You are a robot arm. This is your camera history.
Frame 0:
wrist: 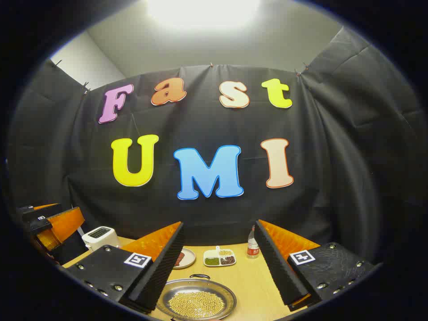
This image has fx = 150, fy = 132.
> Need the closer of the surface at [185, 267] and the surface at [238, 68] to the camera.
the surface at [185, 267]
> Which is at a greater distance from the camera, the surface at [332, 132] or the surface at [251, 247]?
the surface at [332, 132]
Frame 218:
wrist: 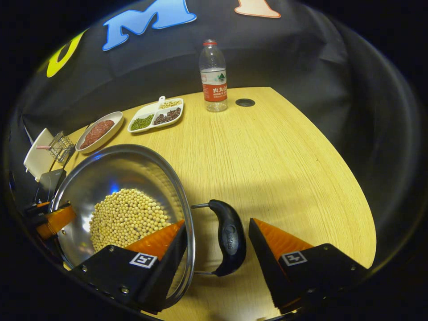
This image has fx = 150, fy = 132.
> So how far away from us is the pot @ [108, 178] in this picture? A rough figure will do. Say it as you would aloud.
twenty centimetres
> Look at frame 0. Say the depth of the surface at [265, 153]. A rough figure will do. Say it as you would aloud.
seventy-four centimetres
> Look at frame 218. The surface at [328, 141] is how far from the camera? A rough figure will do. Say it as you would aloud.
twenty-three centimetres
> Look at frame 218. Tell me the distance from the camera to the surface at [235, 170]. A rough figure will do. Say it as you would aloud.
twenty-two centimetres
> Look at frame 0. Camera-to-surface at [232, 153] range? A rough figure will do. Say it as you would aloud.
seventy-three centimetres
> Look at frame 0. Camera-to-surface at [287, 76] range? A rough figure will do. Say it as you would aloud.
seventy-nine centimetres
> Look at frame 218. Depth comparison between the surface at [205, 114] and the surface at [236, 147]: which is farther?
the surface at [205, 114]
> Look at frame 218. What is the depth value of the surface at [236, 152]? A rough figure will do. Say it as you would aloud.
twenty-four centimetres
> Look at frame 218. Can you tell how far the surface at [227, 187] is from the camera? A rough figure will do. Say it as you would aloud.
twenty centimetres
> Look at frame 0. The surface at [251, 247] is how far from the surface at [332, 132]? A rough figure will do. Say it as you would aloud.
eighty-five centimetres
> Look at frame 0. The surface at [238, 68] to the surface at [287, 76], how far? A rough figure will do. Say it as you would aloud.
thirty-eight centimetres
